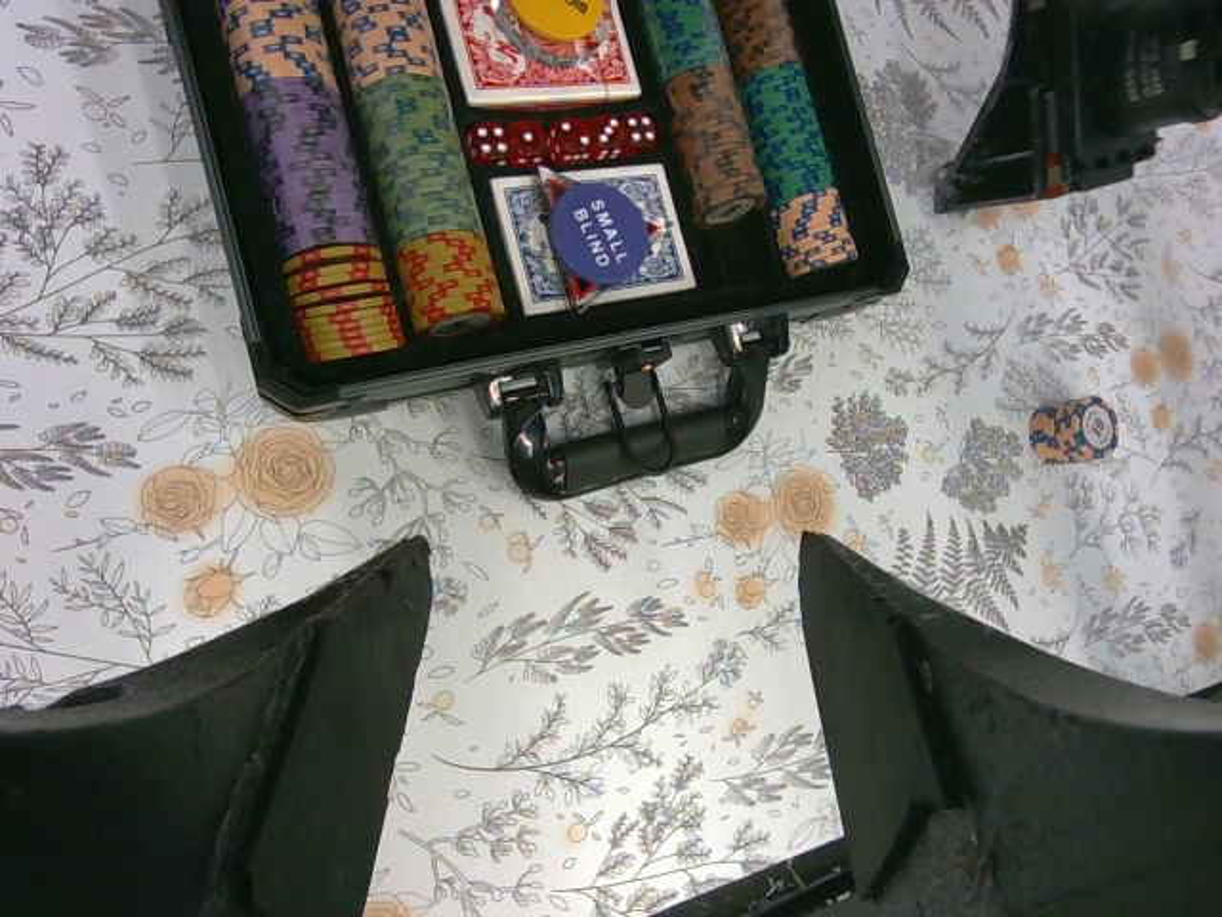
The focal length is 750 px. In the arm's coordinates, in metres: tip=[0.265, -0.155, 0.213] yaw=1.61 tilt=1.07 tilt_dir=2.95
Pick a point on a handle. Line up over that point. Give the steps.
Handle: pixel (548, 472)
Where the gripper would land: (448, 572)
Offset right in the picture ≈ 0.040 m
Offset up in the picture ≈ 0.043 m
Picture right, in the arm's axes = (cos(yaw), sin(yaw)) = (cos(1.61), sin(1.61)) = (-0.039, 0.999)
Picture up, in the arm's axes = (-sin(yaw), cos(yaw)) = (-0.999, -0.039)
Move = offset right · picture right + offset up · picture up = 0.040 · (-0.039, 0.999) + 0.043 · (-0.999, -0.039) = (-0.045, 0.038) m
New position = tip + move = (0.265, -0.155) + (-0.045, 0.038) = (0.220, -0.117) m
Distance to move = √((-0.045)² + 0.038²) = 0.059 m
Lined up to begin with (within 0.02 m)? 0.059 ≥ 0.02, so no
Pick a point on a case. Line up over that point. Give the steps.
Case: pixel (745, 300)
Where the gripper would land: (448, 572)
Offset right in the picture ≈ 0.130 m
Offset up in the picture ≈ 0.128 m
Picture right, in the arm's axes = (cos(yaw), sin(yaw)) = (cos(1.61), sin(1.61)) = (-0.039, 0.999)
Picture up, in the arm's axes = (-sin(yaw), cos(yaw)) = (-0.999, -0.039)
Move = offset right · picture right + offset up · picture up = 0.130 · (-0.039, 0.999) + 0.128 · (-0.999, -0.039) = (-0.133, 0.125) m
New position = tip + move = (0.265, -0.155) + (-0.133, 0.125) = (0.132, -0.030) m
Distance to move = √((-0.133)² + 0.125²) = 0.183 m
Lined up to begin with (within 0.02 m)? 0.183 ≥ 0.02, so no
